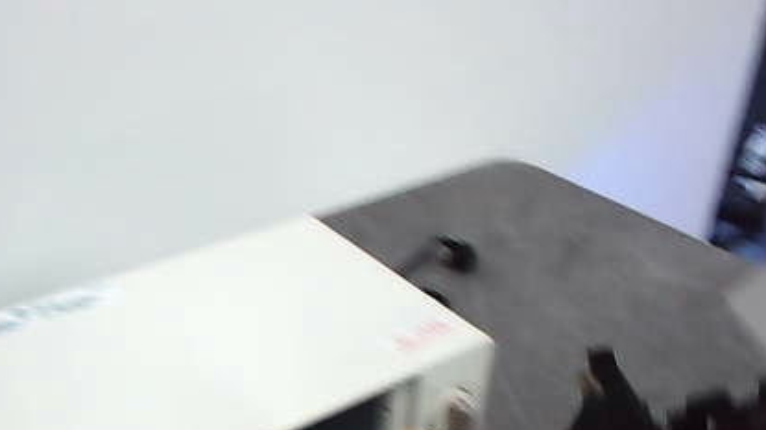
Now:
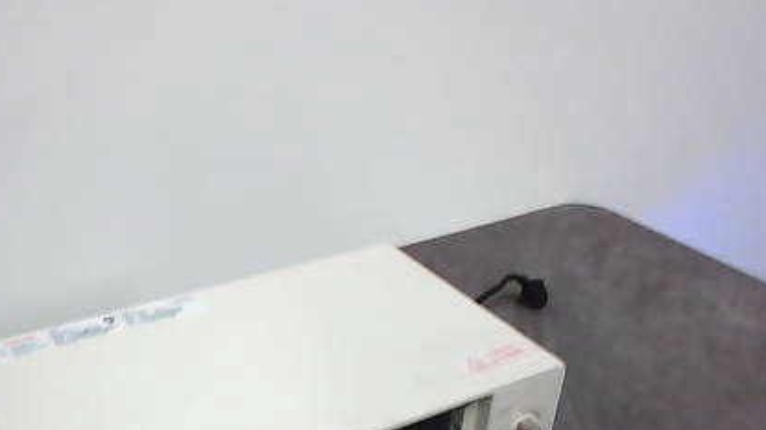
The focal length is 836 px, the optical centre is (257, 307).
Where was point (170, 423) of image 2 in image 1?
[89, 425]
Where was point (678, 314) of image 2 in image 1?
[603, 271]
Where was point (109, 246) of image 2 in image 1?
[27, 228]
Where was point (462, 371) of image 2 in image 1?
[389, 352]
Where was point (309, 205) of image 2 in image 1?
[234, 176]
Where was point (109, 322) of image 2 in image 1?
[20, 316]
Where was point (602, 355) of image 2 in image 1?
[531, 316]
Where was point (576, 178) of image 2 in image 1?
[502, 136]
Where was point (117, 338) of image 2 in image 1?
[30, 333]
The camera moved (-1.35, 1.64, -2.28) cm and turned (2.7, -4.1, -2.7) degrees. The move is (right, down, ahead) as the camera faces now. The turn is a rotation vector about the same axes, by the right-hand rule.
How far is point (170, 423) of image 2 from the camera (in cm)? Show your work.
In image 1: (89, 425)
Lens distortion: small
Corrected for the turn = (89, 425) rotated by (-2.7, 4.1, 2.7) degrees = (143, 457)
Parallax in y = 457 - 423 = 34 px
Pixels from centre = 457 - 307 = 150 px
Depth = (focal length × move down - pixels from centre × move ahead) / parallax = (836 × 1.64 - 150 × (-2.28)) / 34 = (1371.04 - (-342)) / 34 = 1713.04 / 34 = 50.4 cm
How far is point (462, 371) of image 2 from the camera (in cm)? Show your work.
In image 1: (389, 352)
Lens distortion: small
Corrected for the turn = (389, 352) rotated by (-2.7, 4.1, 2.7) degrees = (448, 400)
Parallax in y = 400 - 371 = 29 px
Pixels from centre = 400 - 307 = 93 px
Depth = (focal length × move down - pixels from centre × move ahead) / parallax = (836 × 1.64 - 93 × (-2.28)) / 29 = (1371.04 - (-212.04)) / 29 = 1583.08 / 29 = 54.6 cm
